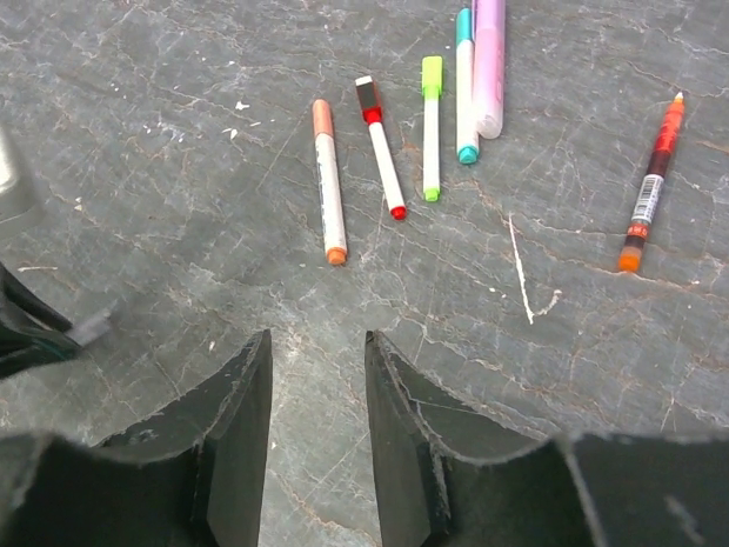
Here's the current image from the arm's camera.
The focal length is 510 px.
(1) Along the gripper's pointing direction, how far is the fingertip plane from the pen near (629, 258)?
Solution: 4.0 in.
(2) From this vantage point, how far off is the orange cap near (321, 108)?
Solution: The depth is 13.8 in.
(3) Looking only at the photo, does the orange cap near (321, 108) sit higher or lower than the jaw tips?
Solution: In the photo, the orange cap near (321, 108) appears higher than the jaw tips.
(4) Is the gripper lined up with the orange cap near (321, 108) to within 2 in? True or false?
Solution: false
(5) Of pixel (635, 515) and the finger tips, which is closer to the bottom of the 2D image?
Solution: Pixel (635, 515) is closer to the bottom edge than the finger tips.
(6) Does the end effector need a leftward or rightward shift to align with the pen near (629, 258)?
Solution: Looks like right.
